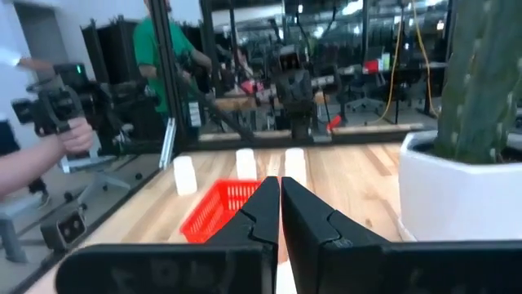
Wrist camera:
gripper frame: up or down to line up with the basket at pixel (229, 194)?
Move down.
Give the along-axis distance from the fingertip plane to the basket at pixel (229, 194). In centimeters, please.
Around 30.9 cm forward.
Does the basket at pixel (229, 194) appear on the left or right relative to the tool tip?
Easy: left.
